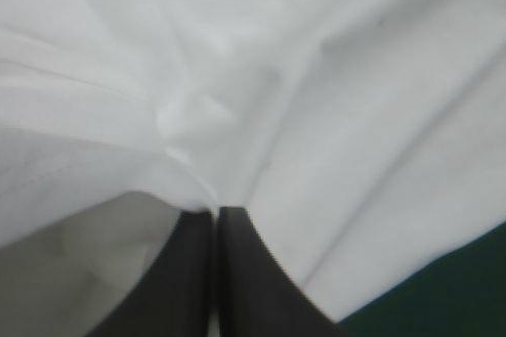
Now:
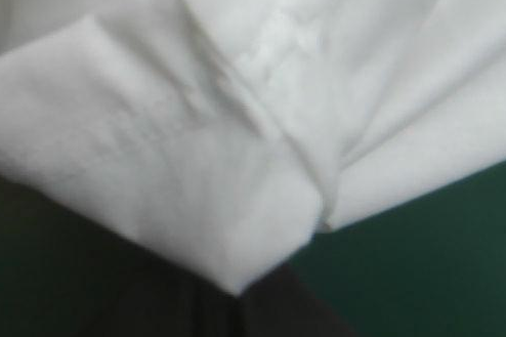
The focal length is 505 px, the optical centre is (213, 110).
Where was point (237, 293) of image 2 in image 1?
on the gripper
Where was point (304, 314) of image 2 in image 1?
on the gripper
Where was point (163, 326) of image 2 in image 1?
on the gripper
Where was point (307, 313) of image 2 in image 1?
on the gripper
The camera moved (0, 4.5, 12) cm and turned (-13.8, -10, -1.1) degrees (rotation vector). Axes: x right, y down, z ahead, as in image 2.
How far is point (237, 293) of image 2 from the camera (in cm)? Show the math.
Same point in image 1: it moves with the camera, so can't triangulate
Depth by eye ≈ 8.6 cm
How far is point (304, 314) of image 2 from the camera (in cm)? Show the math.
Same point in image 1: it moves with the camera, so can't triangulate
Depth by eye ≈ 7.4 cm
